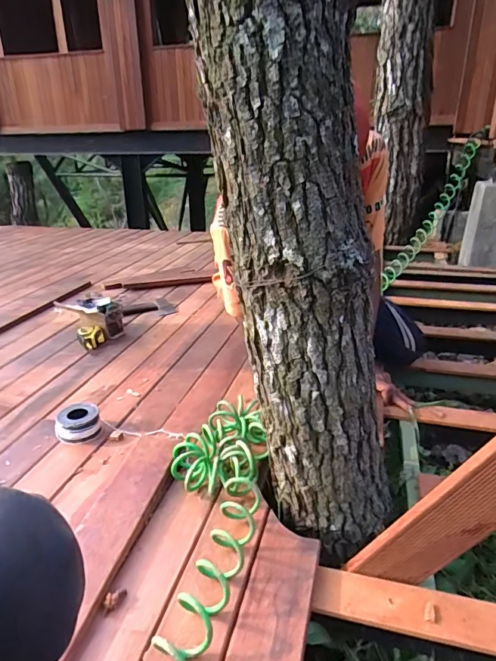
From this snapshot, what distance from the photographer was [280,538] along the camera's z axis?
687mm

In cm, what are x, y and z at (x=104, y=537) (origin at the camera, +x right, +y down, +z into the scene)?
(-21.4, 30.9, 66.7)

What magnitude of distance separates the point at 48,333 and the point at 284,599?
114.9 centimetres

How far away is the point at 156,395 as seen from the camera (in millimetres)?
1090

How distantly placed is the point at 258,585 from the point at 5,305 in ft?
4.814

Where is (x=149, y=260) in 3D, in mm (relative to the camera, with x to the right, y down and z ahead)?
(-509, -361, 2303)

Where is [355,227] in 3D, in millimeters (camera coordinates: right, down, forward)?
(136, -131, 565)

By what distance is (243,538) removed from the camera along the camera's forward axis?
2.208 feet

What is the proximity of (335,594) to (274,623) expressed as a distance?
0.337 feet

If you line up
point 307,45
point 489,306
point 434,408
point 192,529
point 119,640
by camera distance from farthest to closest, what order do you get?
point 489,306 > point 434,408 > point 192,529 > point 119,640 > point 307,45

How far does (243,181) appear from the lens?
0.544 meters

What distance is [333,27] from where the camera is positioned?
1.598 feet

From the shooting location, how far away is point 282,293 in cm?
57.3

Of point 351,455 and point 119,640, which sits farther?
point 351,455

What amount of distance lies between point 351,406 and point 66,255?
2164 millimetres

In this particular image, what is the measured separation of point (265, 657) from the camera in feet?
1.734

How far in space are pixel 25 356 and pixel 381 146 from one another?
1109mm

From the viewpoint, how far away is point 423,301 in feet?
5.626

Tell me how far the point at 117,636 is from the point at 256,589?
0.606 ft

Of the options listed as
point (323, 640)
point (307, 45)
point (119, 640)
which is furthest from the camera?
point (323, 640)

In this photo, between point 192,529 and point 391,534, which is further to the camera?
point 192,529

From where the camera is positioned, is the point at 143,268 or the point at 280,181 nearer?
the point at 280,181

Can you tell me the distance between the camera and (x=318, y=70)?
1.609ft
